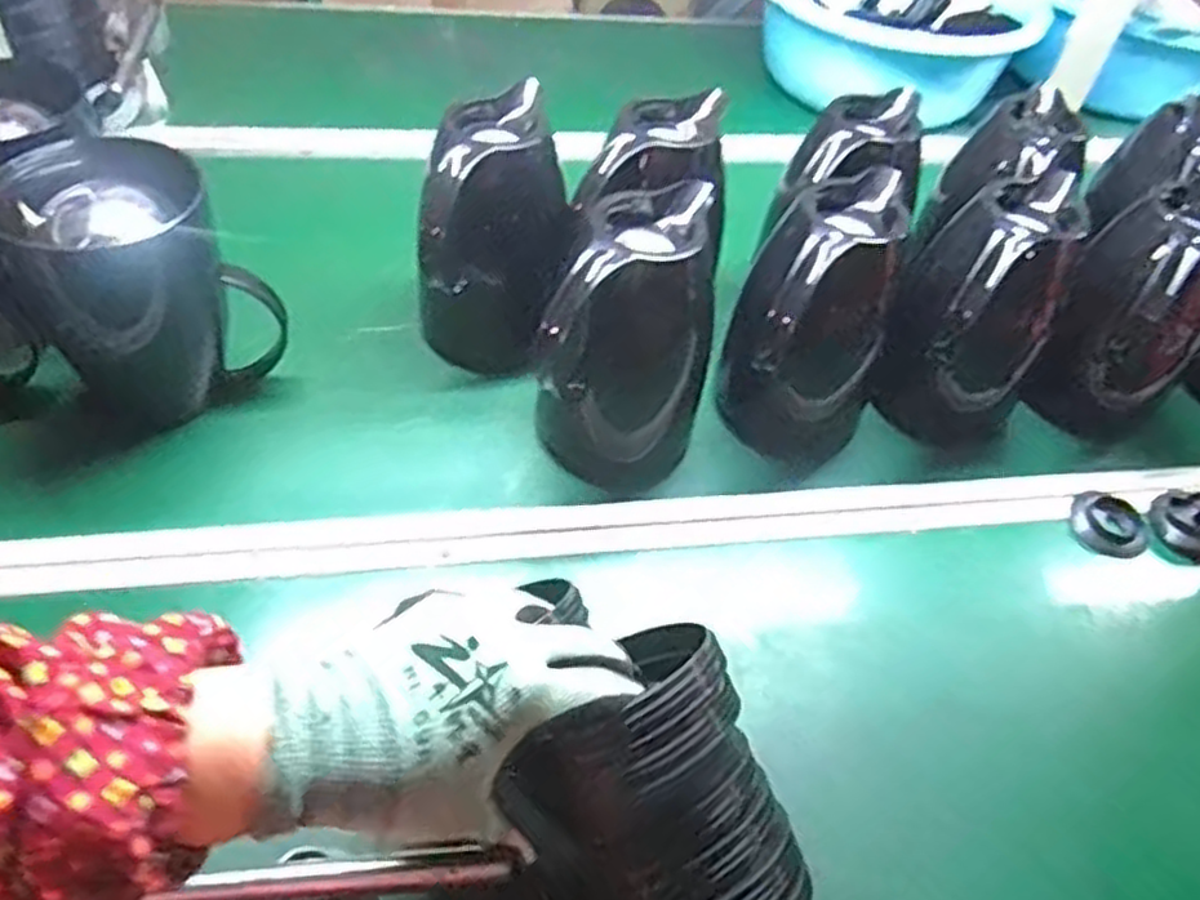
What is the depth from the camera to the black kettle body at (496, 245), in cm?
71.0
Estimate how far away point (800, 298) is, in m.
0.62
